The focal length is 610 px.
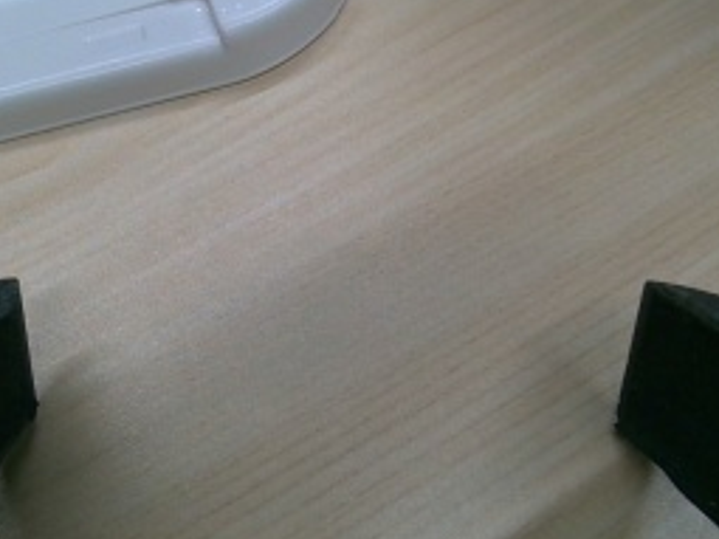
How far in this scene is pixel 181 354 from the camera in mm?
101

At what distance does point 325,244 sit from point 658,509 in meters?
0.068

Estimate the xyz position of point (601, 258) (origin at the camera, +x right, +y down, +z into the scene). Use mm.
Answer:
(44, -2, 119)

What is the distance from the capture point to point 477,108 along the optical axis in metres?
0.132

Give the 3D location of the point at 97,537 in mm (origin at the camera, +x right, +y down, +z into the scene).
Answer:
(-39, 40, 87)

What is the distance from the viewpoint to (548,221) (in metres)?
0.122

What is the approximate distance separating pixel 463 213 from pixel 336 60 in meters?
0.044

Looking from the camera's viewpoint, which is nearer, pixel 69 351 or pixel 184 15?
pixel 69 351

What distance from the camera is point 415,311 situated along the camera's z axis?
0.360 feet

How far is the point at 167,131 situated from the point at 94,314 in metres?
0.041

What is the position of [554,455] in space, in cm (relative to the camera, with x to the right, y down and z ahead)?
(3.0, 3.0, 10.2)

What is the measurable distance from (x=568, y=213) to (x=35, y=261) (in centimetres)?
10.0

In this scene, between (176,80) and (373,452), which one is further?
(176,80)

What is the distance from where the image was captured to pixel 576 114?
0.134m

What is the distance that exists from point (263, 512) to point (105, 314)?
0.043m

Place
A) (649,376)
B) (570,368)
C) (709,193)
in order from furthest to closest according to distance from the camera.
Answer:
(709,193), (570,368), (649,376)

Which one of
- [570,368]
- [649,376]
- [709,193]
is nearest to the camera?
[649,376]

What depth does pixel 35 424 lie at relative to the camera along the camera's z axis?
0.302 ft

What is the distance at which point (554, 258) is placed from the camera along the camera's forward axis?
0.118 m

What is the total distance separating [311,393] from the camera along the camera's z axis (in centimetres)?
10.1

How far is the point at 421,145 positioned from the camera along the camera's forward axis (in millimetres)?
126

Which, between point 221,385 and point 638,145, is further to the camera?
point 638,145
